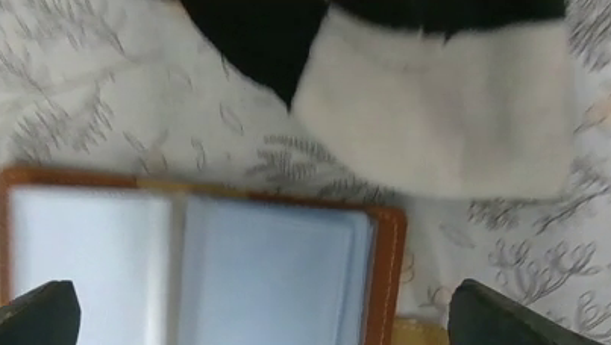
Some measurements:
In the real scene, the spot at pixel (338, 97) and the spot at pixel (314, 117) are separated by 1.3 centimeters, point to point.
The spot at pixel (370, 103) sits 19.6 centimeters from the camera.
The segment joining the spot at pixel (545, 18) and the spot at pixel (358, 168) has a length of 7.2 centimeters.
